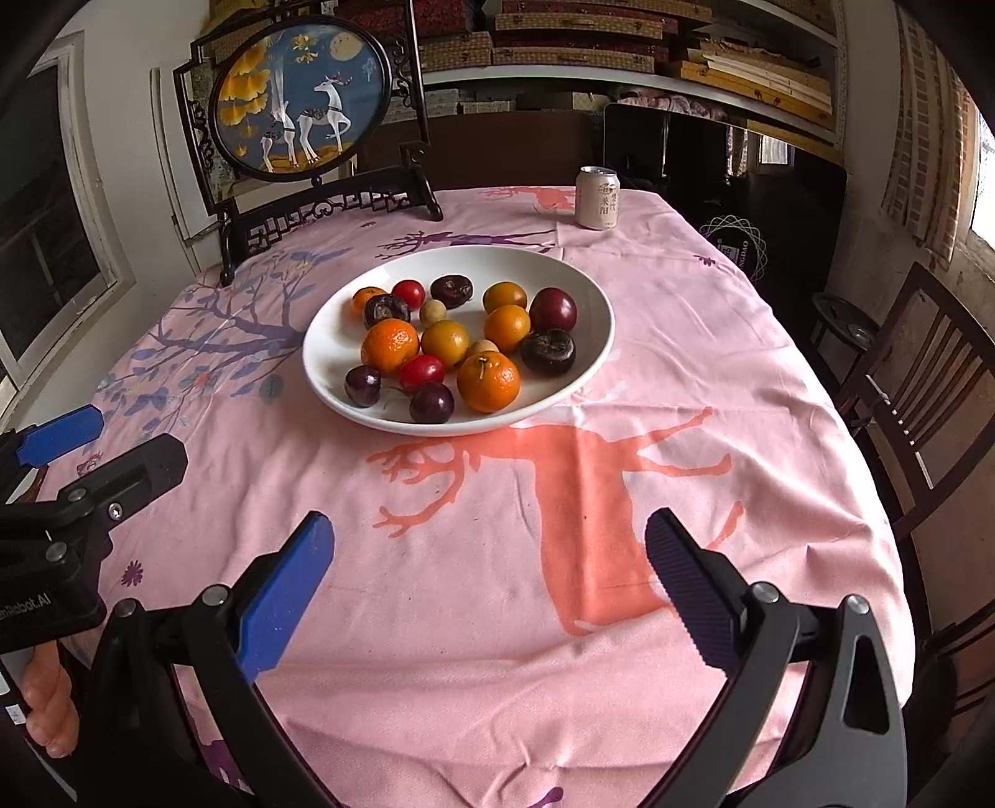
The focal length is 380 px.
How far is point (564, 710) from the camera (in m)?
0.13
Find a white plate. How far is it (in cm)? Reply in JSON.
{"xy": [333, 337], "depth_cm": 31.9}
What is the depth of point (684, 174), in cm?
233.6
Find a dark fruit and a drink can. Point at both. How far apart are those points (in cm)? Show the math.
Dark fruit: pixel (547, 352), depth ~ 26.9 cm
Drink can: pixel (599, 183), depth ~ 46.1 cm
Gap in the image plane ~ 29.8 cm
Depth gap = 46.1 - 26.9 = 19.2 cm
Total distance = sqrt(gap in the image plane**2 + depth gap**2) = sqrt(29.8**2 + 19.2**2) = 35.4 cm
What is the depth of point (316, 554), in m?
0.10
